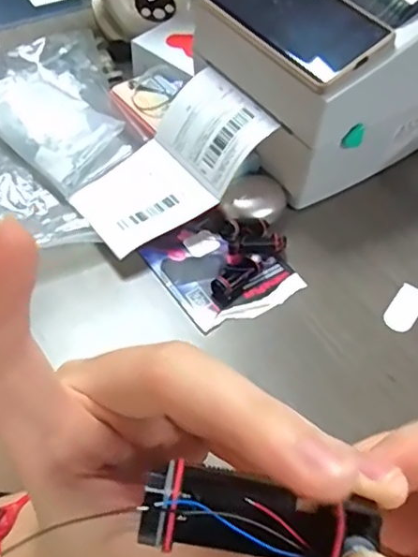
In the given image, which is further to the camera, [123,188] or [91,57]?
[91,57]

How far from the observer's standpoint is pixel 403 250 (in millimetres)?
531

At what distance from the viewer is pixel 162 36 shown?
62.6 centimetres

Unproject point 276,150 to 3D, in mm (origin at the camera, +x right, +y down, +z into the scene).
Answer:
(61, -115, 535)

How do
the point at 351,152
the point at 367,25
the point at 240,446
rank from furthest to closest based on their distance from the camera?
the point at 351,152
the point at 367,25
the point at 240,446

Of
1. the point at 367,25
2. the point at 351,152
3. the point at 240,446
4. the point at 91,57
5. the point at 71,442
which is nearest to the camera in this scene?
the point at 240,446

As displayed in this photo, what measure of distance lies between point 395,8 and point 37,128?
322mm

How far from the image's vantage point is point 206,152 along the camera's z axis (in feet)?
1.697

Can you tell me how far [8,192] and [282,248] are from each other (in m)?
0.252

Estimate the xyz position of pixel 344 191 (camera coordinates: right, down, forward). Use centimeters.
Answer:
(12.9, -8.3, 56.7)

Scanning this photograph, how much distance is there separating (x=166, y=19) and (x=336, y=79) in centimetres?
29.8

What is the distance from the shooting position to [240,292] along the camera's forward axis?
48.2 centimetres

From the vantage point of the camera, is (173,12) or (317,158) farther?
(173,12)

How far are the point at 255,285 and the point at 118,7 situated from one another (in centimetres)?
39.5

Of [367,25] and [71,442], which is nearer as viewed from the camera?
[71,442]

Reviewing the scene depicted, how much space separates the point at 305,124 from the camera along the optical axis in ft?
1.534

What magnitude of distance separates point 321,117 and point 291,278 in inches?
5.19

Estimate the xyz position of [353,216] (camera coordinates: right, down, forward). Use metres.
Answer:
(0.134, -0.057, 0.551)

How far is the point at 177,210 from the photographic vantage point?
0.511 m

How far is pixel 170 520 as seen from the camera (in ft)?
0.377

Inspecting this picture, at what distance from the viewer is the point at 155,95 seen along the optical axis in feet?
1.899

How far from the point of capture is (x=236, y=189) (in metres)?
0.525
